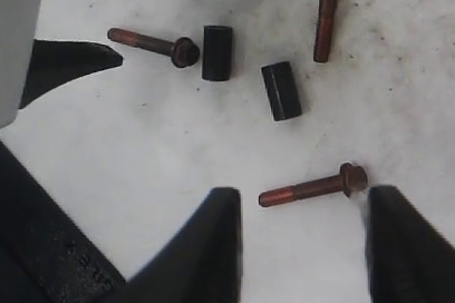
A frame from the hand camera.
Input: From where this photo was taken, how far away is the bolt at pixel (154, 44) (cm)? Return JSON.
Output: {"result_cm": 35.8}
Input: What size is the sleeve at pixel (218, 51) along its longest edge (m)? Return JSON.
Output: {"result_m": 0.034}
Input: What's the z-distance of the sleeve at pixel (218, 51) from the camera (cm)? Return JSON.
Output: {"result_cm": 33.6}
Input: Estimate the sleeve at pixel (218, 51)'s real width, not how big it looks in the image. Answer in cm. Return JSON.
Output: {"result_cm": 1.8}
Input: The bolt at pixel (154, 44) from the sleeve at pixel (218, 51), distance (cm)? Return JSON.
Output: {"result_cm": 5.1}
